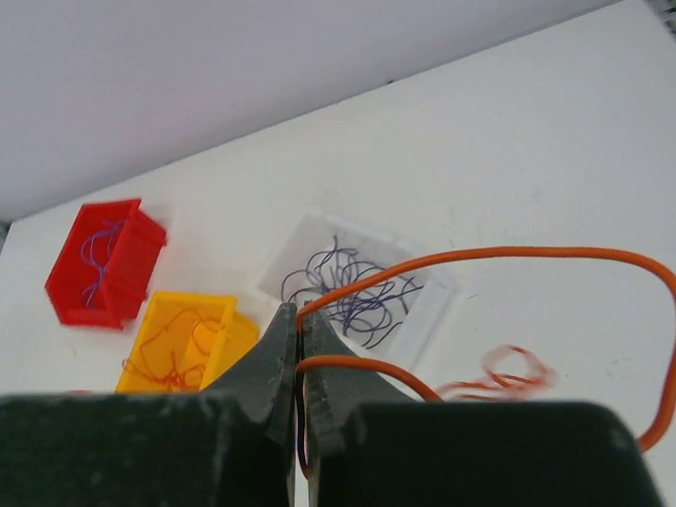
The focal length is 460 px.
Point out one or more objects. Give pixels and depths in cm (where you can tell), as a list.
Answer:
- blurred orange coil (505, 375): 43.4 cm
- orange cable (532, 251)

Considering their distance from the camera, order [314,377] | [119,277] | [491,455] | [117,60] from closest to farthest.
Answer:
[491,455] → [314,377] → [119,277] → [117,60]

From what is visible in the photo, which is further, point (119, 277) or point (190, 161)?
point (190, 161)

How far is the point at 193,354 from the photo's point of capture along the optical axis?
0.553 metres

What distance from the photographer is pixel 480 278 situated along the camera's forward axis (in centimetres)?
48.7

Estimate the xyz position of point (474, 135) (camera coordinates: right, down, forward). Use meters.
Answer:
(0.167, -0.148, 0.580)

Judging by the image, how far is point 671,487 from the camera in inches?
14.20

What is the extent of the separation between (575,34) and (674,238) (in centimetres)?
31.4

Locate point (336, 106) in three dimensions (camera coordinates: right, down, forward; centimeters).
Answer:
(-0.6, -22.6, 69.2)

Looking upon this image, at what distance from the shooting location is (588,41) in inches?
23.43

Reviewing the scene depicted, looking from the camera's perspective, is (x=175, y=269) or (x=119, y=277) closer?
(x=119, y=277)

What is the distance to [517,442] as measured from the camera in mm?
31

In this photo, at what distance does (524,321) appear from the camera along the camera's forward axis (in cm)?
45.2

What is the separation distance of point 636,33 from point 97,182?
85.4cm

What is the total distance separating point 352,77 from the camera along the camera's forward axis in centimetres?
68.4

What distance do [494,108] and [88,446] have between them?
24.88 inches

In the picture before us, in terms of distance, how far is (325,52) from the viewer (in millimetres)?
646

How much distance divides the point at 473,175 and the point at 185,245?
409 millimetres
